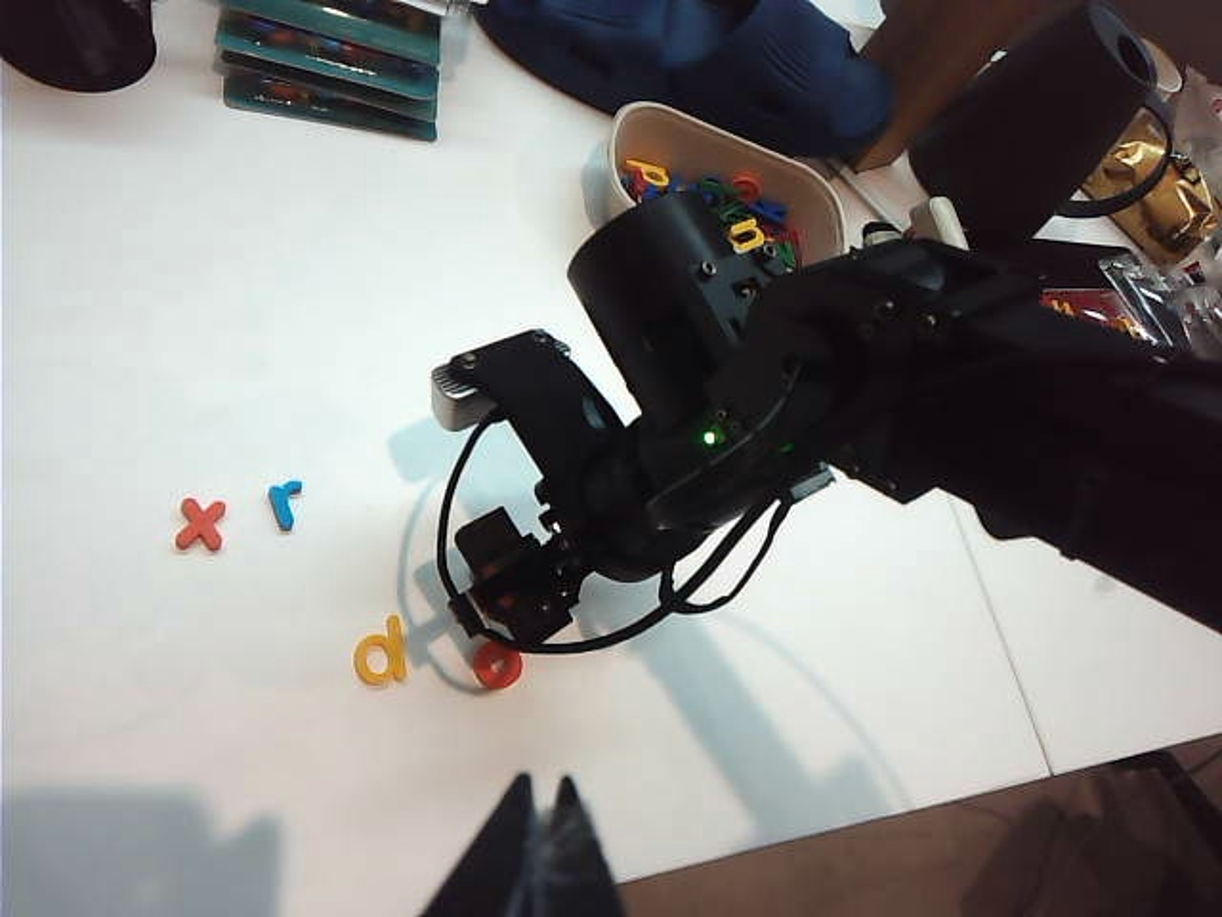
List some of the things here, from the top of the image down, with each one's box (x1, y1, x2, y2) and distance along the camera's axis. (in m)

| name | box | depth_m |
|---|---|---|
| black mug | [909, 0, 1172, 248] | 0.749 |
| teal plastic package | [216, 10, 439, 99] | 0.525 |
| teal plastic package | [223, 73, 437, 141] | 0.536 |
| beige plastic container | [605, 101, 846, 266] | 0.641 |
| gold foil bag | [1083, 113, 1218, 266] | 0.898 |
| red letter x | [176, 497, 225, 552] | 0.414 |
| yellow letter d | [353, 615, 407, 686] | 0.428 |

